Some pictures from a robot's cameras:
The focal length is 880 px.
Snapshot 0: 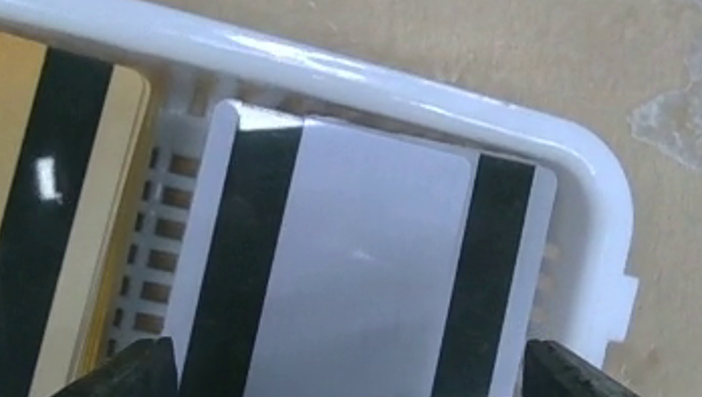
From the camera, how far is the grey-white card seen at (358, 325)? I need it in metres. 0.18 metres
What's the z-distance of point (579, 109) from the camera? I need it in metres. 0.22 metres
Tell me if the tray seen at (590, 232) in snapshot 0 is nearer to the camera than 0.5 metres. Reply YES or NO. YES
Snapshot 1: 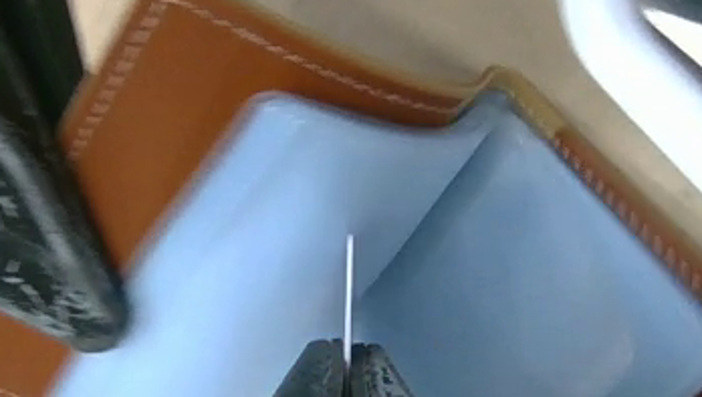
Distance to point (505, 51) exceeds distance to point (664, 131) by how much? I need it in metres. 0.06 metres
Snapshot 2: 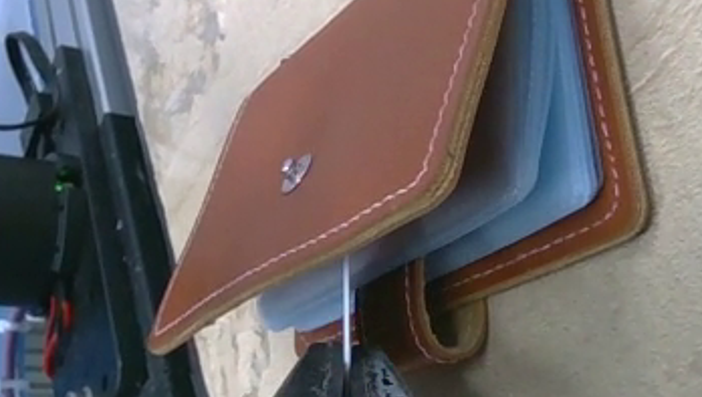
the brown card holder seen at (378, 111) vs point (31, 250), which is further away point (31, 250)
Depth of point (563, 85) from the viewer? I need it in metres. 0.14 metres
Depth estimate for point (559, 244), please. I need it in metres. 0.14 metres
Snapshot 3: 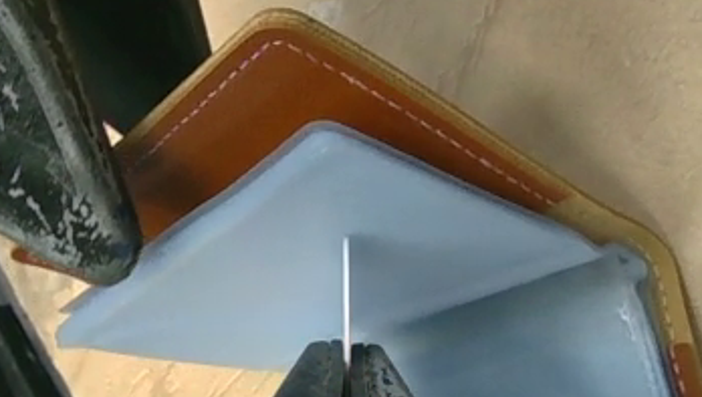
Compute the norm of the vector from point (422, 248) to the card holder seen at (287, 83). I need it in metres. 0.04 metres
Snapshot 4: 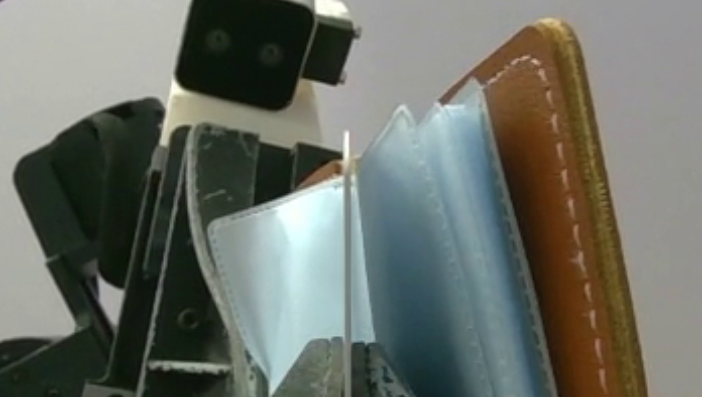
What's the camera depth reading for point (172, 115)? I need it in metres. 0.30 metres
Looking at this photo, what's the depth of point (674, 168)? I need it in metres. 0.79 metres
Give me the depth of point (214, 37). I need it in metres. 0.29 metres
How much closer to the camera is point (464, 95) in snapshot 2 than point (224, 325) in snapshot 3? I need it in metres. 0.03 metres
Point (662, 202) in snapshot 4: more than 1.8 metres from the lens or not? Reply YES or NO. NO
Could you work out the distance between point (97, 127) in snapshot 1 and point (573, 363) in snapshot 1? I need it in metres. 0.10 metres
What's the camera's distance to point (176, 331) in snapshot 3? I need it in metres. 0.15 metres
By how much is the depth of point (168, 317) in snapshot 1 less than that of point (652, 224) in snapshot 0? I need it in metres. 0.08 metres
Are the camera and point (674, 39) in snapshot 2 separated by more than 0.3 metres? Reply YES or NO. NO
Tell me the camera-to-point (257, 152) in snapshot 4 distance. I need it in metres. 0.28 metres
